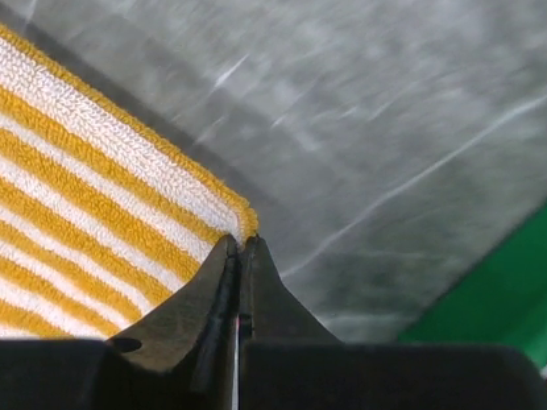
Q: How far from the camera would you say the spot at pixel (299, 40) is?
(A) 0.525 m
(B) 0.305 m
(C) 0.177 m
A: (C) 0.177 m
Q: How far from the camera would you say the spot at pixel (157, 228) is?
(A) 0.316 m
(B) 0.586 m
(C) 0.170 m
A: (C) 0.170 m
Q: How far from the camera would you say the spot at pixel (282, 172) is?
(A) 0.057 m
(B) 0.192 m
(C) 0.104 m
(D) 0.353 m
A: (B) 0.192 m
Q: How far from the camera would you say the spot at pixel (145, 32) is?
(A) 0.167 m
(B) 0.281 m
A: (A) 0.167 m
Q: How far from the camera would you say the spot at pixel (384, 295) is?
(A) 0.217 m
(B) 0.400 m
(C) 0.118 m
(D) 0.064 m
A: (A) 0.217 m
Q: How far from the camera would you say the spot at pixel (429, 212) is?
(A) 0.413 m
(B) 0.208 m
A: (B) 0.208 m
